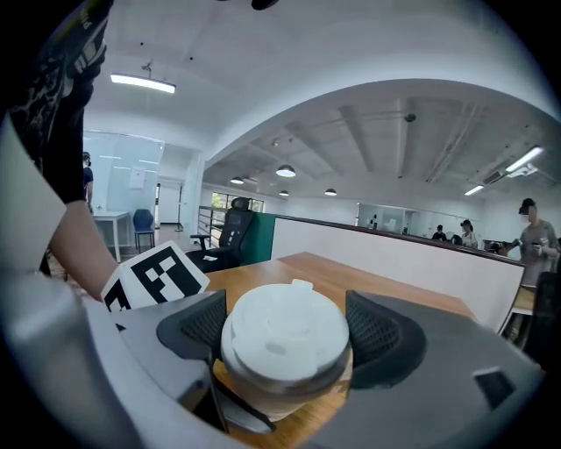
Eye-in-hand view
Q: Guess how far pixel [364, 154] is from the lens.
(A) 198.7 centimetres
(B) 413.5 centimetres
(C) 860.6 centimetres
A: B
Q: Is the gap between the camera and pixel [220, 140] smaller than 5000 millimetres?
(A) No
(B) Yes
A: B
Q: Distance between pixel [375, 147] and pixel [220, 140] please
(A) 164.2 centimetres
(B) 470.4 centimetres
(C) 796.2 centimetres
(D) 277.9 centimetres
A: B
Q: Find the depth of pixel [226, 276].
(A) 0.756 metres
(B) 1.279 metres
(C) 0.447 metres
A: C
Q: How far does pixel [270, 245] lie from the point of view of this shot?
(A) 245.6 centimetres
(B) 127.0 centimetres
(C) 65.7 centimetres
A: B
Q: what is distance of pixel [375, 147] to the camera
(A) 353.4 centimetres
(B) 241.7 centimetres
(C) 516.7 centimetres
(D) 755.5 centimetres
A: A
